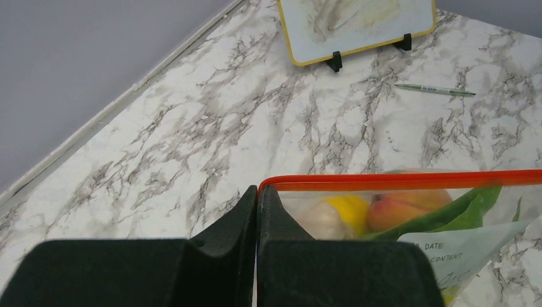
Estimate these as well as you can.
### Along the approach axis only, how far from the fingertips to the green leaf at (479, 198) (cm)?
About 1.5cm

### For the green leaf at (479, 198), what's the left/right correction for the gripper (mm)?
Right by 147mm

